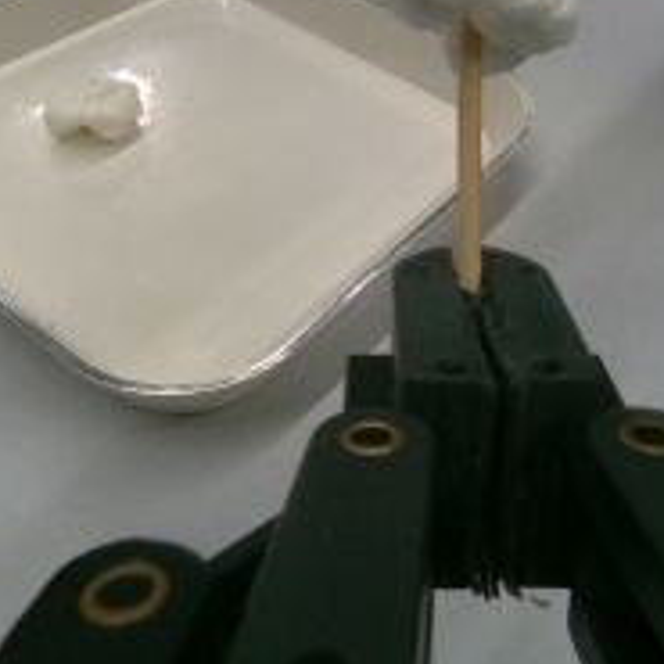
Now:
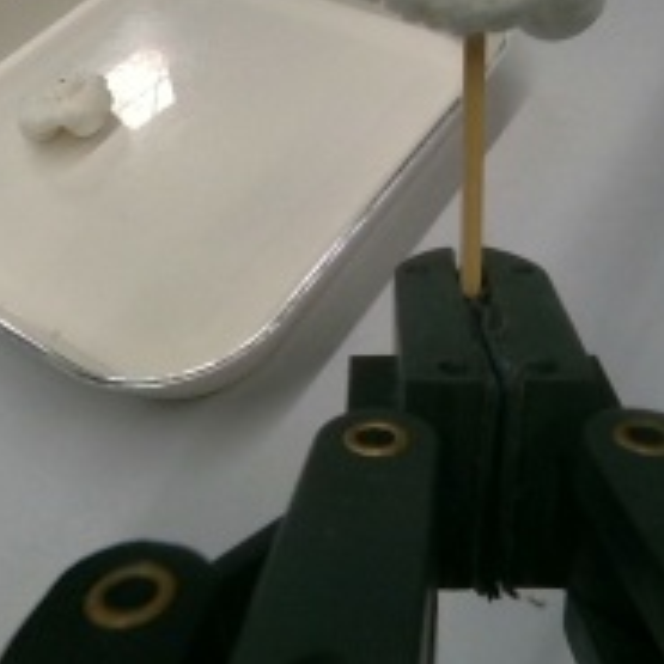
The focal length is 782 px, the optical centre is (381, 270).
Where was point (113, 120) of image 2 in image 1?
[137, 129]
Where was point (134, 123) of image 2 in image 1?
[156, 137]
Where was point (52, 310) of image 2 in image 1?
[54, 303]
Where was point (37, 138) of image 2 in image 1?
[60, 132]
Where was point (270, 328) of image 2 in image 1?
[284, 355]
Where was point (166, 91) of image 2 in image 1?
[193, 112]
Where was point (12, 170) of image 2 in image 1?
[30, 159]
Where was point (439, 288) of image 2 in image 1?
on the gripper
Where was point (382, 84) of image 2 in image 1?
[403, 145]
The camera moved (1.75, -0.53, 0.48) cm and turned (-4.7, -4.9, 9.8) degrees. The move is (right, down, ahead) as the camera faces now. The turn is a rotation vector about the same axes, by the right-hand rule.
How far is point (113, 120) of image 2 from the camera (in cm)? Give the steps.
Same point in image 1: (137, 129)
Lens distortion: small
Without the rotation = (137, 129) rotated by (4.7, 4.9, -9.8) degrees = (180, 104)
Disparity in x = 180 − 113 = 67 px
Pixels from centre = 180 − 381 = -201 px
Depth = (focal length × move right − pixels from centre × move ahead) / disparity = (782 × 1.75 − (-201) × 0.48) / 67 = (1368.5 − (-96.48)) / 67 = 1464.98 / 67 = 21.9 cm
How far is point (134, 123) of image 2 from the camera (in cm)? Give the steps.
Same point in image 1: (156, 137)
Lens distortion: small
Without the rotation = (156, 137) rotated by (4.7, 4.9, -9.8) degrees = (199, 109)
Disparity in x = 199 − 134 = 65 px
Pixels from centre = 199 − 381 = -182 px
Depth = (focal length × move right − pixels from centre × move ahead) / disparity = (782 × 1.75 − (-182) × 0.48) / 65 = (1368.5 − (-87.36)) / 65 = 1455.86 / 65 = 22.4 cm
